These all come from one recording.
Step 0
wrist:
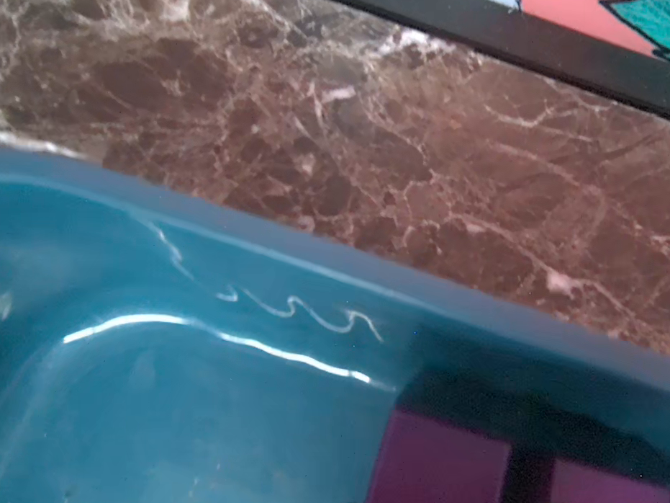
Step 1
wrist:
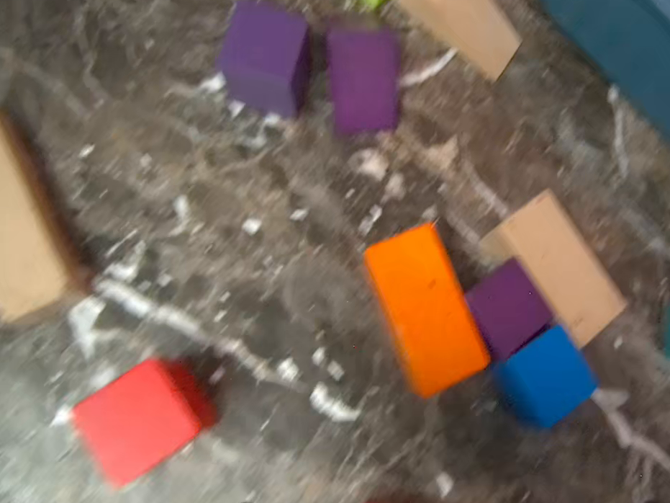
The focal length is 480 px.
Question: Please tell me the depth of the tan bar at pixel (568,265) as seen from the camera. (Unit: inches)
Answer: From the lens, the tan bar at pixel (568,265) is about 7.5 inches away.

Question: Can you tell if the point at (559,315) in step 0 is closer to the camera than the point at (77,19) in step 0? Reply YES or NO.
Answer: YES

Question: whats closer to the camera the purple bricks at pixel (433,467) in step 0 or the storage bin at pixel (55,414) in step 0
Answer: Of the purple bricks at pixel (433,467) in step 0 and the storage bin at pixel (55,414) in step 0, the lower depth value goes to the purple bricks.

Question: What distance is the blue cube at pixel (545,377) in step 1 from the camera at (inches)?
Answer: The blue cube at pixel (545,377) in step 1 appears at a camera distance of 7.1 inches.

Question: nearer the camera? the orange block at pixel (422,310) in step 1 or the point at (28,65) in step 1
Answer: Comparing the orange block at pixel (422,310) in step 1 with the point at (28,65) in step 1, the nearer to the camera is the orange block at pixel (422,310) in step 1.

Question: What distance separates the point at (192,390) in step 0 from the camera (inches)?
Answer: The camera's distance to the point at (192,390) in step 0 comes out to 5.7 inches.

